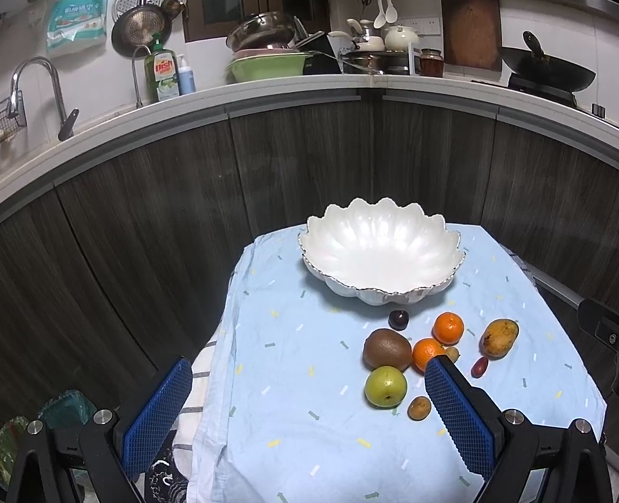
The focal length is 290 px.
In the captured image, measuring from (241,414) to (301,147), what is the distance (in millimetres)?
610

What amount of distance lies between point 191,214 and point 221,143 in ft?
0.561

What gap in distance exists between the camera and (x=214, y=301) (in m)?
0.722

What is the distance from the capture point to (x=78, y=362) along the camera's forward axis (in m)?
0.510

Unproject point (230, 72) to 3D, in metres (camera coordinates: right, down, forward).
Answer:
(-0.308, -0.716, 0.939)

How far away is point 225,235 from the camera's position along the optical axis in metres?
0.666

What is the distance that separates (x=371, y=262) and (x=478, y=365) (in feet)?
0.893

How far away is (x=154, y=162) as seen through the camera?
1.616 ft

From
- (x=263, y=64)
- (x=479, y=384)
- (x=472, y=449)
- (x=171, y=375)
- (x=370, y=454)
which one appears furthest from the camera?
(x=263, y=64)

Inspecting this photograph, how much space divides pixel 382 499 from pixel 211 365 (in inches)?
10.79

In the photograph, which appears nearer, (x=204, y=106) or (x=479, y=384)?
(x=479, y=384)

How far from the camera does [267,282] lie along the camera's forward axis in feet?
1.592

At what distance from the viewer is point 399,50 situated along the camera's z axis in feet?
3.078

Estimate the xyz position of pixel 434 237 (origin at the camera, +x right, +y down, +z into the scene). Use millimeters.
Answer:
(238, -31, 507)

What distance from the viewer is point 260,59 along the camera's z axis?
0.763 meters

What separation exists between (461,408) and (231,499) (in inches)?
9.93

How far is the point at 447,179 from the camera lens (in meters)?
0.661

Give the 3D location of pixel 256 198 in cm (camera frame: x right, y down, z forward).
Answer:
(-12.8, -13.0, 67.5)

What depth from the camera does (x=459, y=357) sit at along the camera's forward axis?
32.8cm

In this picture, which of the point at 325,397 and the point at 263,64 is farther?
the point at 263,64

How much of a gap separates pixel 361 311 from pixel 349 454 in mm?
222

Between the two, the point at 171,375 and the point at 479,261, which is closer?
the point at 171,375

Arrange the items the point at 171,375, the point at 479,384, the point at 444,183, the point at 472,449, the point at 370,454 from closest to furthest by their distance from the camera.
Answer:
the point at 472,449 → the point at 171,375 → the point at 370,454 → the point at 479,384 → the point at 444,183
